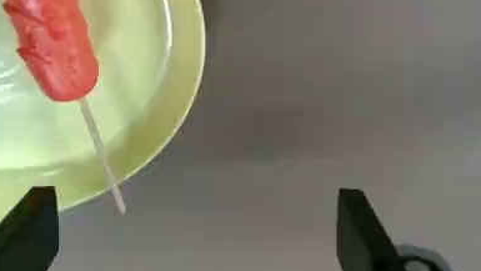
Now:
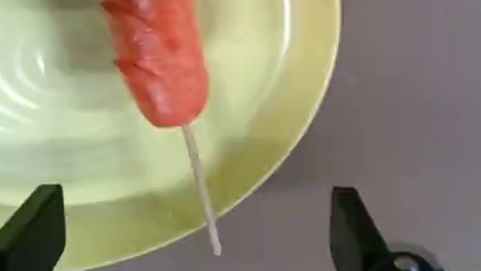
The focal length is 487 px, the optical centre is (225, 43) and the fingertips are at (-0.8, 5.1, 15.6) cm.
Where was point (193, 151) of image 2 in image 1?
[93, 122]
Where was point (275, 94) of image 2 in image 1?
[165, 78]
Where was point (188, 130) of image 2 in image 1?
[83, 104]
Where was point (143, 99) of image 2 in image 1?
[39, 78]
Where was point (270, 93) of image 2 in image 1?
[162, 77]
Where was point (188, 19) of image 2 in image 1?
[68, 16]
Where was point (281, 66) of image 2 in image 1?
[168, 58]
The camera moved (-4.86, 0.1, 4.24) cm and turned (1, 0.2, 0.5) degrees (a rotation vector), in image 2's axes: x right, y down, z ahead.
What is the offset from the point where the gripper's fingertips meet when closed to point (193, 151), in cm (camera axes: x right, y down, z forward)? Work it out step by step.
Match in image 1: (93, 122)
Lens distortion: small
With the camera's turn undone = (93, 122) rotated by (-1, -0.2, -0.5) degrees = (92, 132)
Disparity in x = 92 - 193 = -101 px
Pixels from centre = 92 - 225 = -133 px
Depth = (focal length * move right - pixels from centre * move ahead) / disparity = (487 * (-4.86) - (-133) * 4.24) / (-101) = (-2366.82 - (-563.92)) / (-101) = -1802.9 / (-101) = 17.9 cm
Right of the camera = (x - centre x) * depth / focal length = (193 - 225) * 17.9 / 487 = -1.2 cm
Down from the camera = (y - centre y) * depth / focal length = (151 - 43) * 17.9 / 487 = 4.0 cm
Offset = (right, down, depth) - fingertips = (-1.2, 4.0, 17.9) - (-0.8, 5.1, 15.6) = (-0.4, -1.1, 2.3) cm
Would the fingertips close on that exact spot? no
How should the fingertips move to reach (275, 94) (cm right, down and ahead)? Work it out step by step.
Match in image 1: (165, 78)
Lens distortion: small
With the camera's turn undone = (165, 78) rotated by (-1, -0.2, -0.5) degrees = (164, 87)
Disparity in x = 164 - 275 = -111 px
Pixels from centre = 164 - 225 = -61 px
Depth = (focal length * move right - pixels from centre * move ahead) / disparity = (487 * (-4.86) - (-61) * 4.24) / (-111) = (-2366.82 - (-258.64)) / (-111) = -2108.18 / (-111) = 19.0 cm
Right of the camera = (x - centre x) * depth / focal length = (275 - 225) * 19.0 / 487 = 2.0 cm
Down from the camera = (y - centre y) * depth / focal length = (94 - 43) * 19.0 / 487 = 2.0 cm
Offset = (right, down, depth) - fingertips = (2.0, 2.0, 19.0) - (-0.8, 5.1, 15.6) = (2.8, -3.1, 3.4) cm
Would the fingertips close on that exact spot? no
